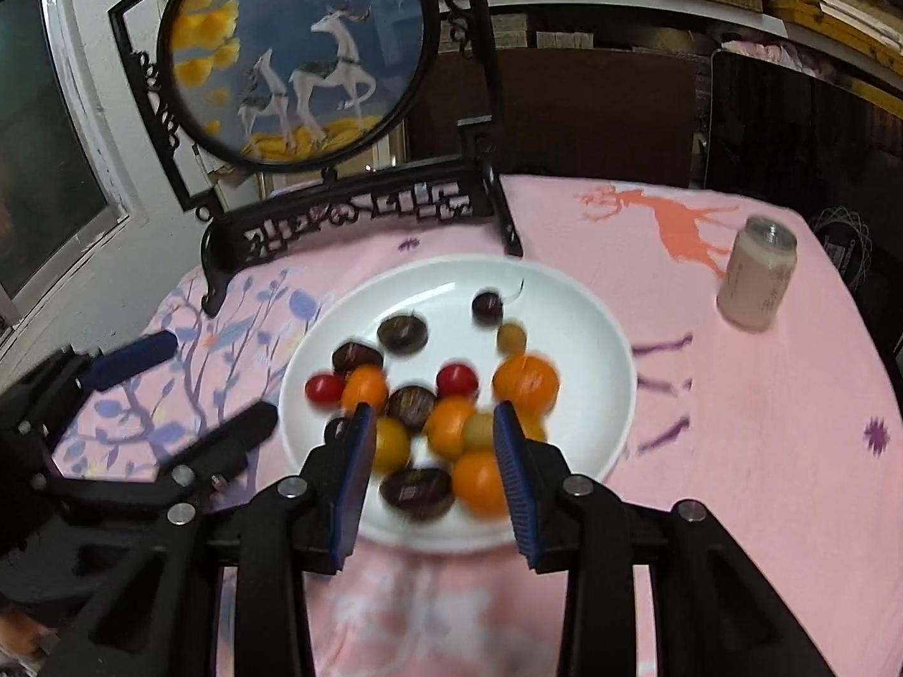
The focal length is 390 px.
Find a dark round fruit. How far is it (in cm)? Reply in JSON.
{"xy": [403, 333], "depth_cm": 31.0}
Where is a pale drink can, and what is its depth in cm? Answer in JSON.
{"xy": [758, 281], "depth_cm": 24.0}
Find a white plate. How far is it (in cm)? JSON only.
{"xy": [576, 332], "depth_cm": 29.2}
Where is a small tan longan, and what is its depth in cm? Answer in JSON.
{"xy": [511, 336], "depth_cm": 29.3}
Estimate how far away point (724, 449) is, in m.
0.206
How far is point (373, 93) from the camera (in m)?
0.354
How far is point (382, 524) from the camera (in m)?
0.202
